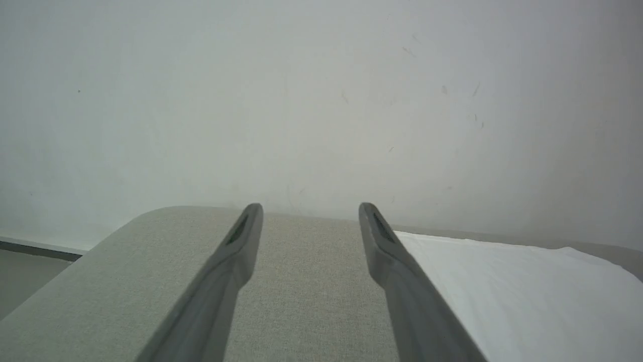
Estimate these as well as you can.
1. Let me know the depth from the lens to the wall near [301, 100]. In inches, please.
approx. 21.0 inches
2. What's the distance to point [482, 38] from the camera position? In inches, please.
approx. 17.9 inches
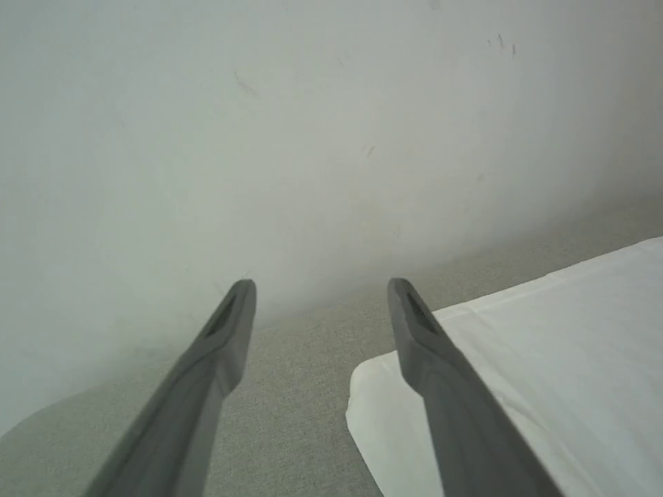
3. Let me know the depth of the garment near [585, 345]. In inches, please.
approx. 11.0 inches
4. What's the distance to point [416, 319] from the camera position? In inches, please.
approx. 3.5 inches
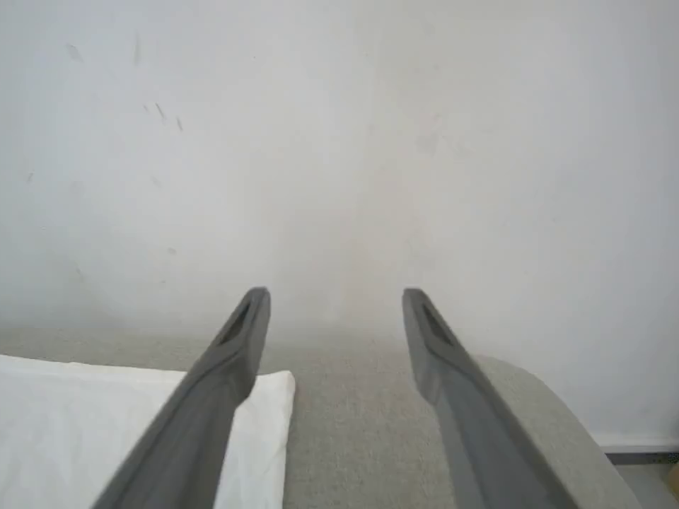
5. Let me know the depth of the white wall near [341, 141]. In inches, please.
approx. 14.7 inches
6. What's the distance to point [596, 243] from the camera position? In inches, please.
approx. 17.3 inches
